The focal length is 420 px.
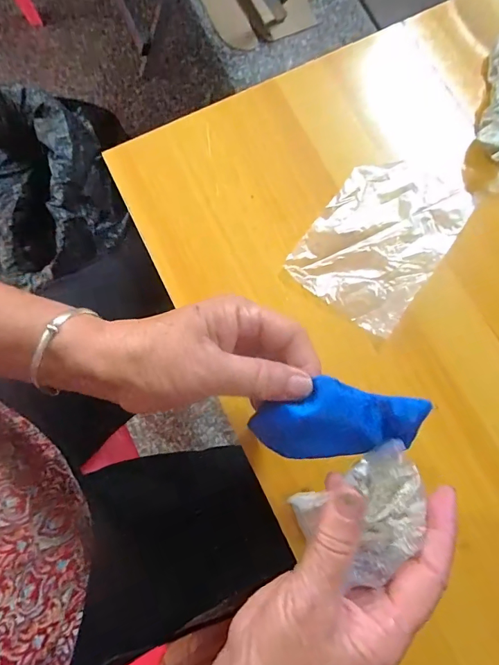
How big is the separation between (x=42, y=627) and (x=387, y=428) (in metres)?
0.261

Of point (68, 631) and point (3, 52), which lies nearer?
point (68, 631)

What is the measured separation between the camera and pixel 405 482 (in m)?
0.239

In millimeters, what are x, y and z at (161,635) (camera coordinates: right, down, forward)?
(-85, 292, 407)

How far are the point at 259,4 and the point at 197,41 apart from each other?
179mm

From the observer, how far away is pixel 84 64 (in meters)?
1.023

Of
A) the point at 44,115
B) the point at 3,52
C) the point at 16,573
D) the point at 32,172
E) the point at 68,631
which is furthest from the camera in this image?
the point at 3,52

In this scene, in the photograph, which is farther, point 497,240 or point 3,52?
point 3,52

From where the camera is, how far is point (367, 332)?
32.8cm

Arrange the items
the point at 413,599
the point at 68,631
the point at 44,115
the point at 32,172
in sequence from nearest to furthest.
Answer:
the point at 413,599
the point at 68,631
the point at 44,115
the point at 32,172

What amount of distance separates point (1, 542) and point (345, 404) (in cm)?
23.8

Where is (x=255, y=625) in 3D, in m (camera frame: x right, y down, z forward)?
(0.003, 0.146, 0.210)

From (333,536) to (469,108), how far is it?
1.243 ft

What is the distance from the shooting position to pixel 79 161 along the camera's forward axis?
63.7 cm

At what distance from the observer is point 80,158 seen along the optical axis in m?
0.644

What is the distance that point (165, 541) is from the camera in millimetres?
447

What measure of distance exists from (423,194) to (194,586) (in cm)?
42.7

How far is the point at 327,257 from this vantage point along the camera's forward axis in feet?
1.125

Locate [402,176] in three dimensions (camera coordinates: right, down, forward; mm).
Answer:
(128, -131, 355)

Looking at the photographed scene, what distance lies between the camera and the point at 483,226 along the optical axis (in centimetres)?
35.3

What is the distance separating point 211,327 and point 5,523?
0.662 feet

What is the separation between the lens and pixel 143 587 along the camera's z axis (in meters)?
0.425

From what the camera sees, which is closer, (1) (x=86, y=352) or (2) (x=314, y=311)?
(1) (x=86, y=352)
